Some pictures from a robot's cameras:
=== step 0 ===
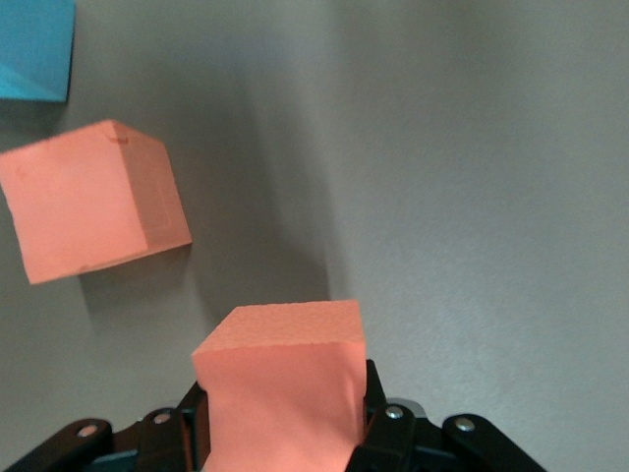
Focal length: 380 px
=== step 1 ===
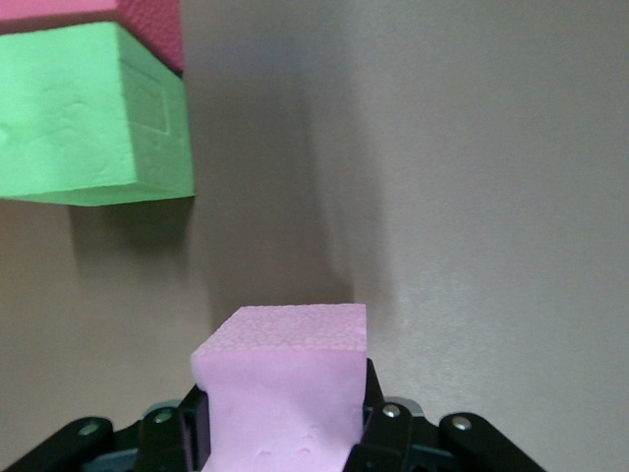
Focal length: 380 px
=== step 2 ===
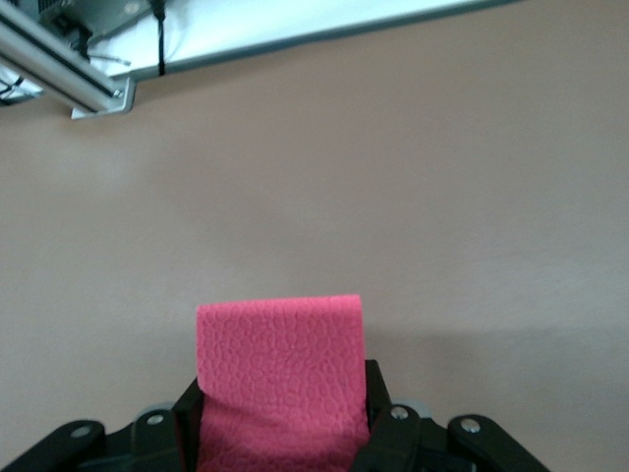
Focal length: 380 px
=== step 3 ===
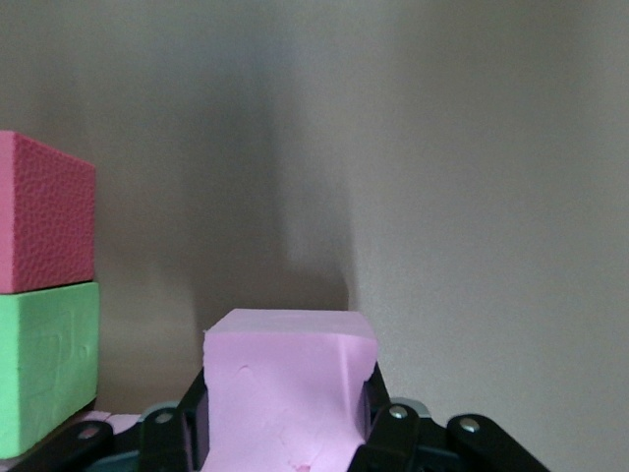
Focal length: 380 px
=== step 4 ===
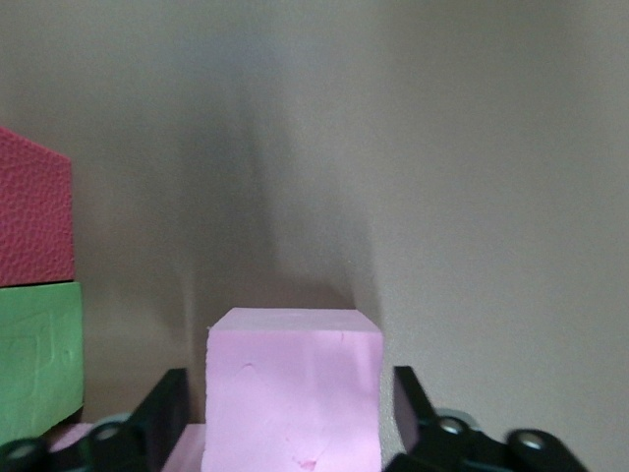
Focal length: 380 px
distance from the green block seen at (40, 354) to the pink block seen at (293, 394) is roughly 4.2 in
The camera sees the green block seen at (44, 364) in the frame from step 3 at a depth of 6.0 in.
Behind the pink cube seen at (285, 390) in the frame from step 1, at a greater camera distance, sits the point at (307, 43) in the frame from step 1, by 2.7 in.
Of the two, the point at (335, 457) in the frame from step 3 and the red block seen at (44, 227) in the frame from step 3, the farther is the red block seen at (44, 227) in the frame from step 3.
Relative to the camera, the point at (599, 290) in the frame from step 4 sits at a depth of 8.2 in.
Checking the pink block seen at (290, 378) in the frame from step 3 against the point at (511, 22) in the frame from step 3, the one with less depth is the pink block seen at (290, 378) in the frame from step 3.
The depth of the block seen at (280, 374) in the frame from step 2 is 4.9 in.
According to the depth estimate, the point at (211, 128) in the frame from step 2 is 15.4 in from the camera.
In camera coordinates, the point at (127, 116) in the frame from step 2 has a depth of 17.0 in.
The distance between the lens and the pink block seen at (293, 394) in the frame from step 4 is 4.8 in.
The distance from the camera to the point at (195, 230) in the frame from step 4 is 7.5 in.
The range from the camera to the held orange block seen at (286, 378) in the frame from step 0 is 4.9 in.
